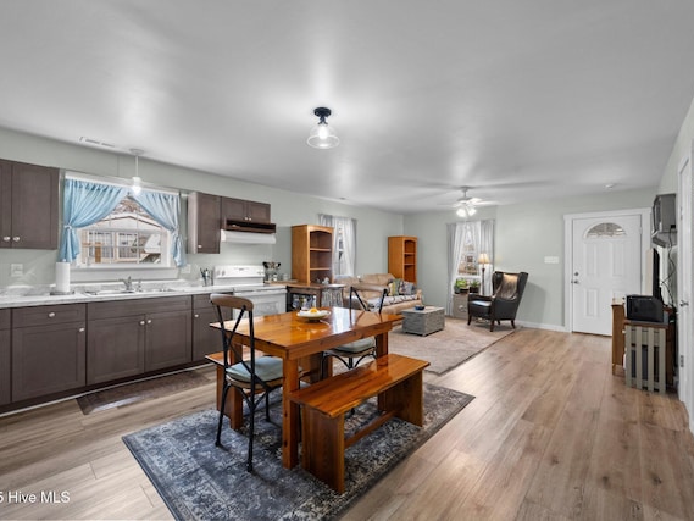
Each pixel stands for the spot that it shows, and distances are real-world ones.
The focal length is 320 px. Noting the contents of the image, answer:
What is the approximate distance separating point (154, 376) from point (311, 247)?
3149 millimetres

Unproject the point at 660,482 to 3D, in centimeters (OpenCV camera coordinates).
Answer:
(185, 131, 188)

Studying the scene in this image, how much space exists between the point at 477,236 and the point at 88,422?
275 inches

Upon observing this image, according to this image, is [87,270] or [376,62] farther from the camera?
[87,270]

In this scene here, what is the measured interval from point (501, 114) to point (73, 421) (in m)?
4.28

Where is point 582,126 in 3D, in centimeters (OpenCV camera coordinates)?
(209, -119, 282)

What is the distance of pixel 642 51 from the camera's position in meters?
1.83

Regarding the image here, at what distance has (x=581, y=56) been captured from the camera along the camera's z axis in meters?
1.88

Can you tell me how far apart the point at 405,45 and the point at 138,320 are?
11.4ft

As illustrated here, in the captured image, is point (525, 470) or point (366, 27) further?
point (525, 470)

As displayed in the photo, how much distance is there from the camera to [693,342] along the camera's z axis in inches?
89.7

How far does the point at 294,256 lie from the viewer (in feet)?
18.4

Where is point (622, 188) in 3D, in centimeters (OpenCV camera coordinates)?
(450, -117, 517)

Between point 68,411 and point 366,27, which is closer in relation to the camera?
point 366,27

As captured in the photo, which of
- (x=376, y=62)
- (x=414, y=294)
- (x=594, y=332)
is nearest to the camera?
(x=376, y=62)

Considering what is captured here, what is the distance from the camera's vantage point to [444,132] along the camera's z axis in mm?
2993

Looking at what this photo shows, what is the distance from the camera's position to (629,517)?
1618mm

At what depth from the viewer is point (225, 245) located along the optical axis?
4664 mm

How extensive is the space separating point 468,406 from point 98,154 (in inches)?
182

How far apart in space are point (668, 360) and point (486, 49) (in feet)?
11.6

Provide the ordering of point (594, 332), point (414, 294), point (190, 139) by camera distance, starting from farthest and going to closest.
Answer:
point (414, 294) > point (594, 332) > point (190, 139)

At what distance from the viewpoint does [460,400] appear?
9.70 ft

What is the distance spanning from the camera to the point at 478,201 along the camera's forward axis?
5.67 m
